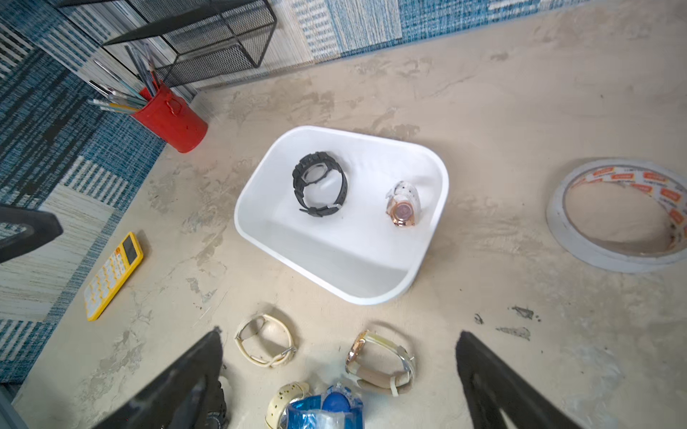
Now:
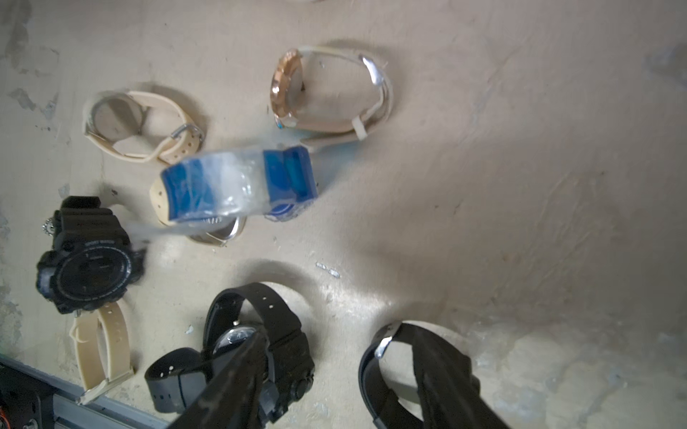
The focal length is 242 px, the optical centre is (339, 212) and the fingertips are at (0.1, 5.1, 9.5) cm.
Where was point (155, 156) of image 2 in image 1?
[269, 365]
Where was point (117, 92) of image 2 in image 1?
[258, 315]
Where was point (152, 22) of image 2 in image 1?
[285, 273]
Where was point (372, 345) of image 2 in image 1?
out of view
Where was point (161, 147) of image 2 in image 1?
[274, 359]
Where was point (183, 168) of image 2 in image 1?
[306, 419]
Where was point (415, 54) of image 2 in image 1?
[430, 348]
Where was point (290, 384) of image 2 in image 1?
out of view
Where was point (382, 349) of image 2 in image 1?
out of view
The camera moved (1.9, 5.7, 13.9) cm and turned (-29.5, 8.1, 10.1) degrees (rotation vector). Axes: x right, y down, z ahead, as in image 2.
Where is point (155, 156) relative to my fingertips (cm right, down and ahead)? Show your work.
Match in image 1: (269, 365)
Lens distortion: small
Corrected for the turn = (269, 365) rotated by (29.5, -8.1, -10.1) degrees = (260, 238)
Disparity in x = 260 - 155 = 105 px
Pixels from centre = 260 - 339 = -79 px
Depth = (focal length · move right - pixels from centre · move ahead) / disparity = (242 · 1.9 - (-79) · 13.9) / 105 = (459.8 - (-1098.1)) / 105 = 1557.9 / 105 = 14.8 cm
Right of the camera ≈ -11.3 cm
Down from the camera ≈ -3.2 cm
Offset = (right, down, depth) - fingertips = (-11.3, -3.2, 14.8) - (0.1, 5.1, 9.5) = (-11.4, -8.3, 5.3) cm
Between the fingers? no
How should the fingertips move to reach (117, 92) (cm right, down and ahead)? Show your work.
Match in image 1: (258, 315)
Lens distortion: small
Corrected for the turn = (258, 315) rotated by (29.5, -8.1, -10.1) degrees = (235, 202)
Disparity in x = 235 - 117 = 118 px
Pixels from centre = 235 - 339 = -104 px
Depth = (focal length · move right - pixels from centre · move ahead) / disparity = (242 · 1.9 - (-104) · 13.9) / 118 = (459.8 - (-1445.6)) / 118 = 1905.4 / 118 = 16.1 cm
Right of the camera ≈ -14.8 cm
Down from the camera ≈ -7.6 cm
Offset = (right, down, depth) - fingertips = (-14.8, -7.6, 16.1) - (0.1, 5.1, 9.5) = (-14.9, -12.7, 6.6) cm
Between the fingers? no
